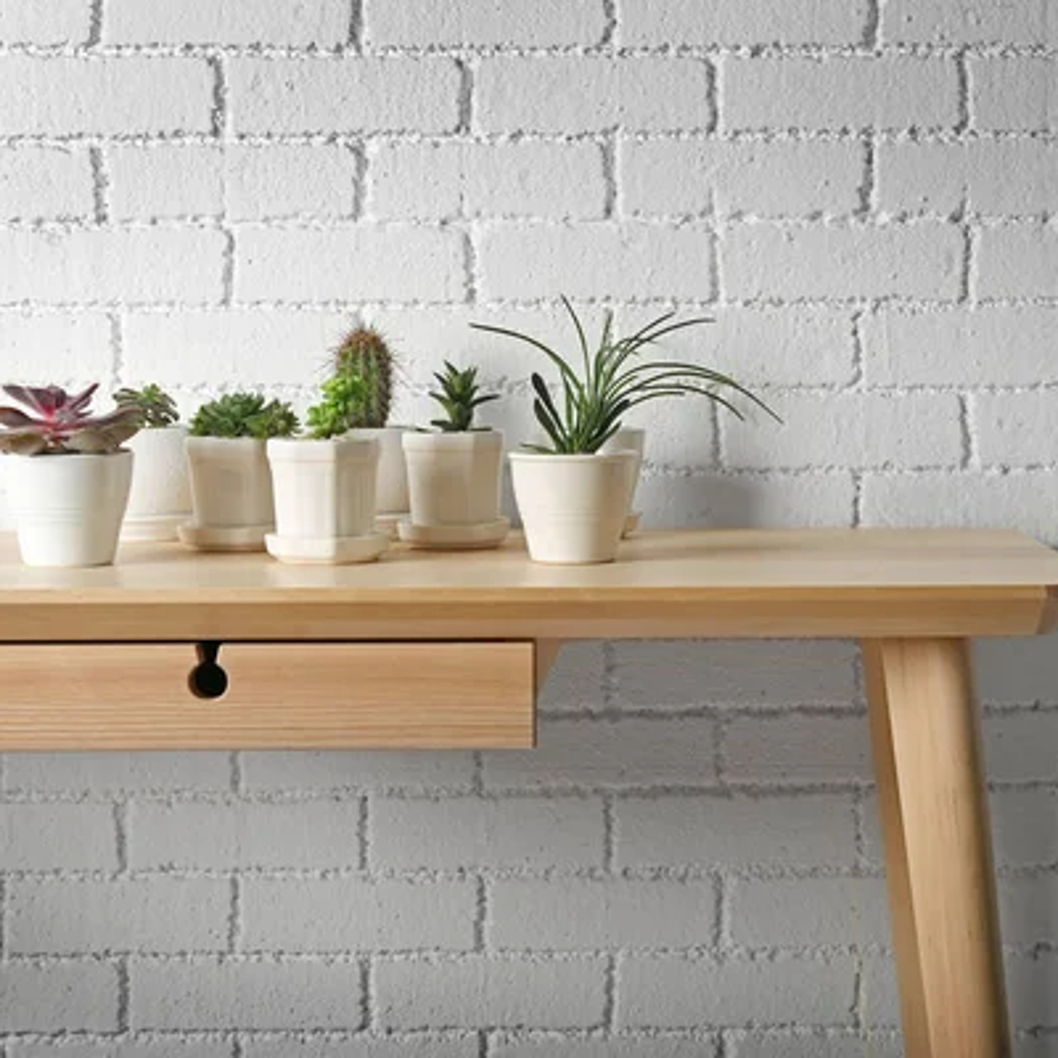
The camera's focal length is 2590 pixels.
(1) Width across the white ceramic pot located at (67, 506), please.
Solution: ~0.08 m
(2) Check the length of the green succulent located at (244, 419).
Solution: ~0.07 m
